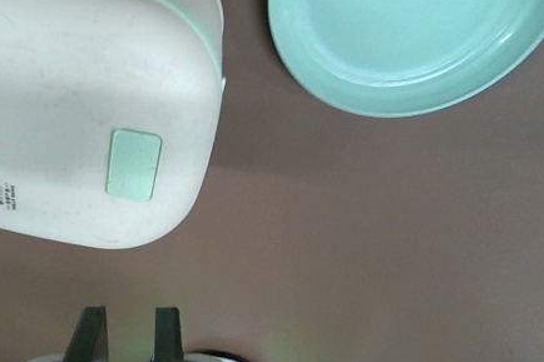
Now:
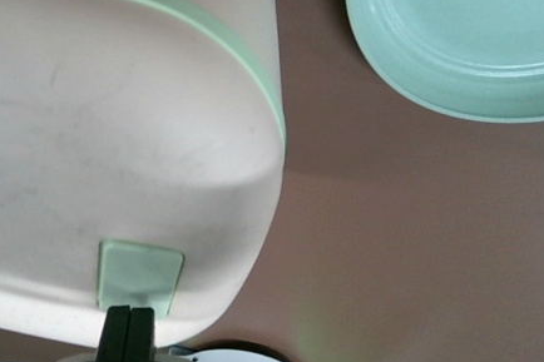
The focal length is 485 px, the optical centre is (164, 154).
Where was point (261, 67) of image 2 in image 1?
[203, 30]
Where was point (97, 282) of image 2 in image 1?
[107, 166]
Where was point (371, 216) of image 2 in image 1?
[312, 210]
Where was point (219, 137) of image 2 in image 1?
[180, 58]
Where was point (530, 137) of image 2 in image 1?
[417, 135]
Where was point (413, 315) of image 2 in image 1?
[359, 310]
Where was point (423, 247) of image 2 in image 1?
[356, 239]
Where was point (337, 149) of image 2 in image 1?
[280, 151]
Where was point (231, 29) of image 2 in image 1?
[186, 10]
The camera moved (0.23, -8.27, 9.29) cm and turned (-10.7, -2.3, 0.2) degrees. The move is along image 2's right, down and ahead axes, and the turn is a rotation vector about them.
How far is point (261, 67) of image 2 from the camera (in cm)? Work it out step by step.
In image 1: (203, 30)
Lens distortion: small
Corrected for the turn = (203, 30) rotated by (10.7, 2.3, -0.2) degrees = (226, -74)
Disparity in y = -74 − 67 = -141 px
Pixels from centre = -74 − 154 = -228 px
Depth = (focal length × move down − pixels from centre × move ahead) ÷ disparity = (485 × (-8.27) − (-228) × 9.29) ÷ (-141) = (-4010.95 − (-2118.12)) ÷ (-141) = -1892.83 ÷ (-141) = 13.4 cm
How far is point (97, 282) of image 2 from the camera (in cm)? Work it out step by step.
In image 1: (107, 166)
Lens distortion: small
Corrected for the turn = (107, 166) rotated by (10.7, 2.3, -0.2) degrees = (126, 75)
Disparity in y = 75 − 282 = -207 px
Pixels from centre = 75 − 154 = -79 px
Depth = (focal length × move down − pixels from centre × move ahead) ÷ disparity = (485 × (-8.27) − (-79) × 9.29) ÷ (-207) = (-4010.95 − (-733.91)) ÷ (-207) = -3277.04 ÷ (-207) = 15.8 cm
